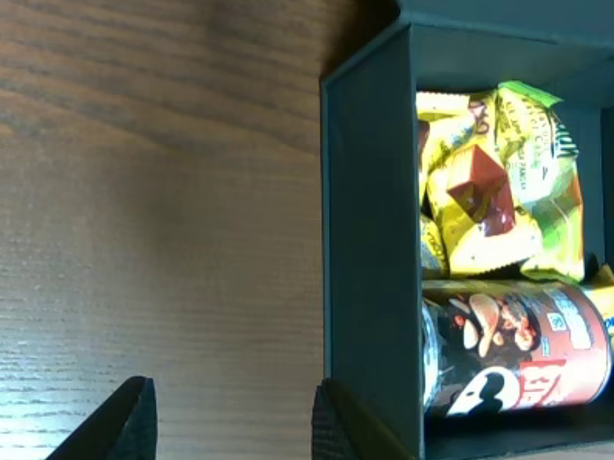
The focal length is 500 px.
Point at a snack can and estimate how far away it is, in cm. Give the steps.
Location: (517, 343)
Edge pixels: (518, 284), (518, 409)
Size in pixels = 409 - 284 = 125 px
True size ~ 5.8 cm
Depth = focal length * true size / size in pixels = 500 * 5.8 / 125 = 23.2 cm
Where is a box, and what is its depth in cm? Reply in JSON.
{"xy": [576, 20], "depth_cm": 23.5}
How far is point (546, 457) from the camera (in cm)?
30.8
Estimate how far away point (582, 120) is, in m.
0.322
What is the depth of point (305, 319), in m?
0.273
